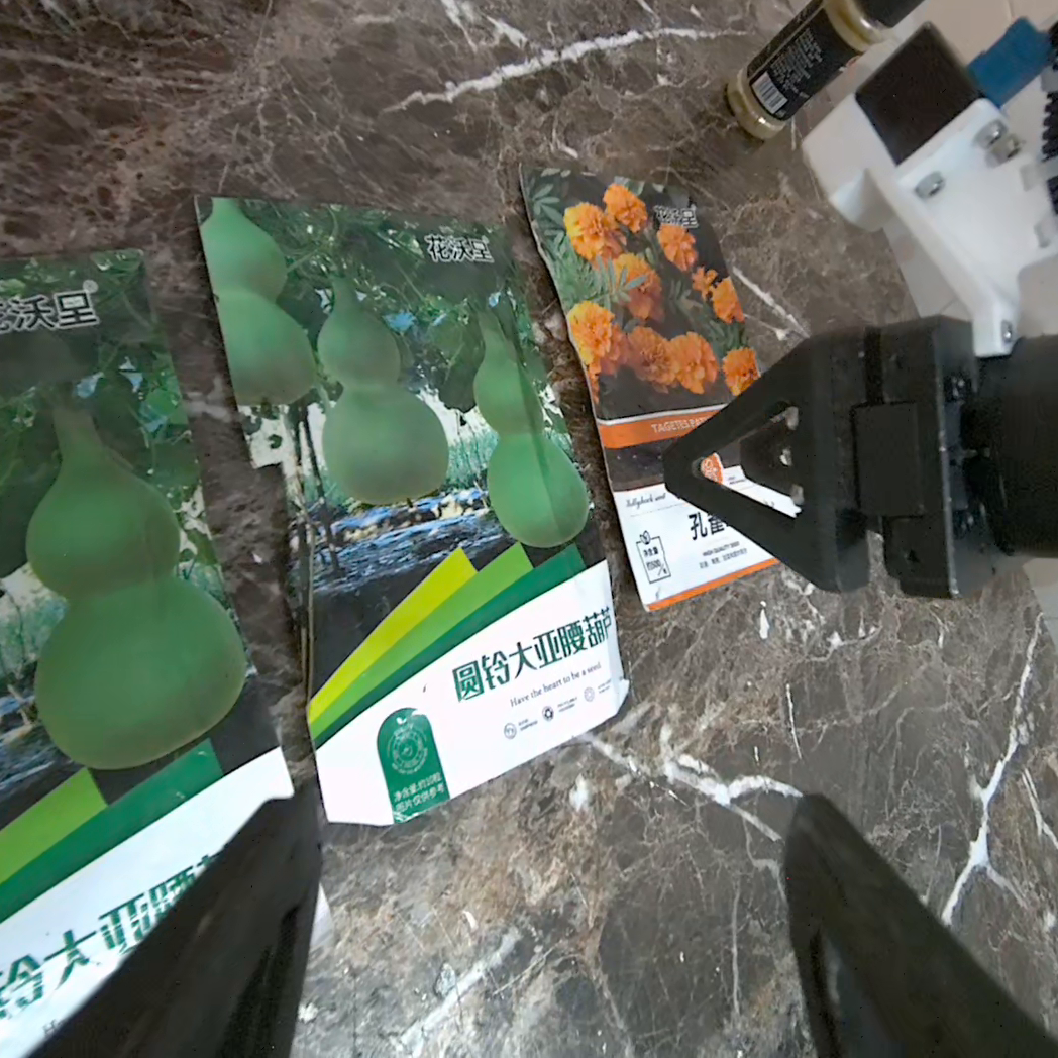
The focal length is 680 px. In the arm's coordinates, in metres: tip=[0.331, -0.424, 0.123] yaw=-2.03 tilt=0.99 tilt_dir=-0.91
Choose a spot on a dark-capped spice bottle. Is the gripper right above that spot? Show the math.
Dark-capped spice bottle: at (831, 26)
Where the gripper would land: (316, 795)
Offset right in the image ≈ 0.192 m
Offset up in the image ≈ 0.316 m
Image right, in the arm's axes = (cos(yaw), sin(yaw)) = (cos(-2.03), sin(-2.03)) = (-0.443, -0.896)
Image up, in the arm's axes = (-sin(yaw), cos(yaw)) = (0.896, -0.443)
Move = offset right × image right + offset up × image up = 0.192 × (-0.443, -0.896) + 0.316 × (0.896, -0.443) = (0.198, -0.312) m
Goal = tip + move = (0.331, -0.424) + (0.198, -0.312) = (0.529, -0.736) m
Distance to move = √(0.198² + (-0.312)²) = 0.370 m
Lined up (within 0.02 m)? 0.370 ≥ 0.02, so no
